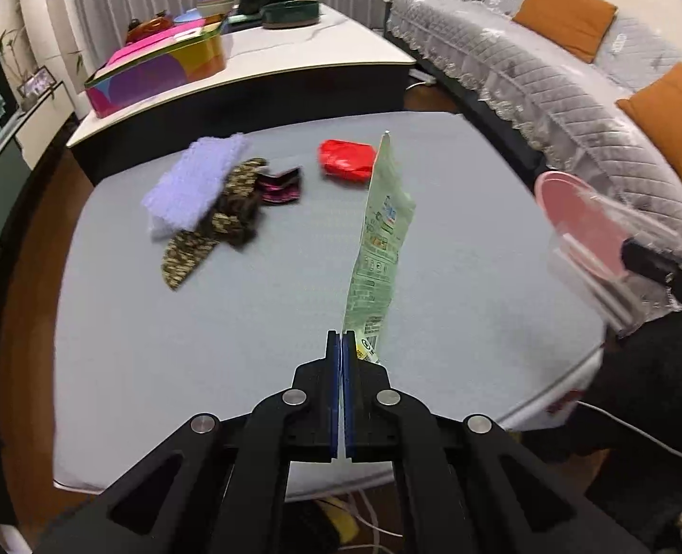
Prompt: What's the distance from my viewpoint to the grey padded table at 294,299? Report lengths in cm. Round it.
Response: 27

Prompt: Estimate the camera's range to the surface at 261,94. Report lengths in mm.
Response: 354

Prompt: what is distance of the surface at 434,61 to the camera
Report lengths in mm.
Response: 992

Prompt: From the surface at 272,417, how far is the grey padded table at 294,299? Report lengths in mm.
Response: 207

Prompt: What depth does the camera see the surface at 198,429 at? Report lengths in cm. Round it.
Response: 6

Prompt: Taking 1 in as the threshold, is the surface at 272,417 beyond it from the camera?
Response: yes

